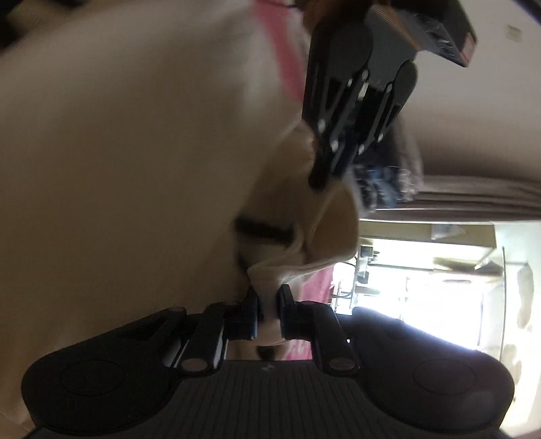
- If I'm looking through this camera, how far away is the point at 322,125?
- 19.0 centimetres
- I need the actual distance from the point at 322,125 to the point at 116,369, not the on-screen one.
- 20.4 centimetres
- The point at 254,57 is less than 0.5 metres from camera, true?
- yes
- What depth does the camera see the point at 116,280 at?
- 10.8 centimetres
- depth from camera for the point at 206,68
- 15.0 centimetres
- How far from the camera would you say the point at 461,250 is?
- 166.4 centimetres
